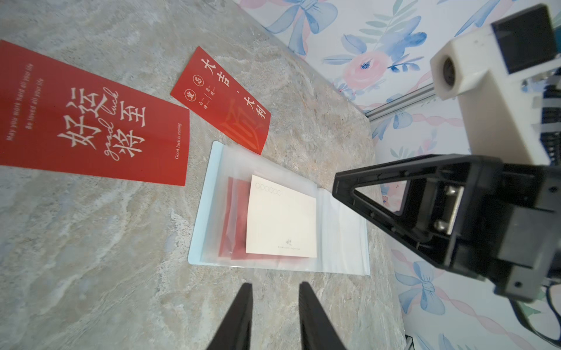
In camera coordinates, point (422, 238) has a depth of 12.4 cm.
In the depth comparison of point (447, 159) and point (345, 316), the closer one is point (447, 159).
By my estimate, point (254, 116) is 31.6 cm from the camera.
The z-distance from the camera to point (458, 86) is 13.1 cm.
Comparing point (421, 290) and point (344, 23), the smaller distance from the camera belongs to point (344, 23).
